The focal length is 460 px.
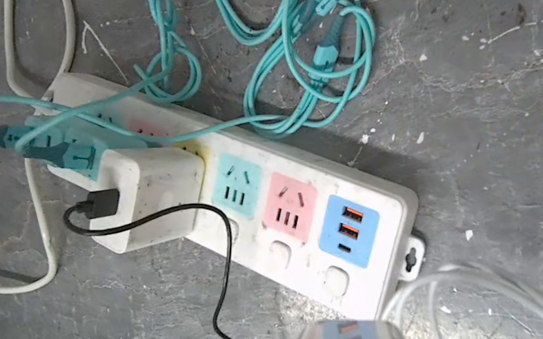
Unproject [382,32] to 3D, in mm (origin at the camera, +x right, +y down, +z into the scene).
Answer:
(70, -80, 280)

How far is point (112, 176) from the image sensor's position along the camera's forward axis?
0.29 m

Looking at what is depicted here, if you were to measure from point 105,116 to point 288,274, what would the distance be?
0.18 meters

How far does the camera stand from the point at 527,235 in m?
0.24

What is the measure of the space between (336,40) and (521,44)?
0.11 m

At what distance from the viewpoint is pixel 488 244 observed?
25.4 cm

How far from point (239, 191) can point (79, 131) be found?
107 millimetres

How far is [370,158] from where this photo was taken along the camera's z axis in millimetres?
292

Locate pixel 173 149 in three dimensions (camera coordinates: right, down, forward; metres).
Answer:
(-0.061, -0.013, 0.324)

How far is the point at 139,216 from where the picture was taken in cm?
29.1

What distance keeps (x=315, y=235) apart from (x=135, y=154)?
0.12 meters

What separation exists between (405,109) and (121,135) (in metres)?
0.19

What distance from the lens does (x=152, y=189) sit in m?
0.29

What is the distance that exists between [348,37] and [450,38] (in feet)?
0.21

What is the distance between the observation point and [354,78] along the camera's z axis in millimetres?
287

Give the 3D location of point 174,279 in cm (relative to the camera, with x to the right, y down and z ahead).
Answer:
(-7.3, 8.3, 39.6)

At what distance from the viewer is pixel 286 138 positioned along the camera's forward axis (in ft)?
1.07

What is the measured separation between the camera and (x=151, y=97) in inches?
13.85
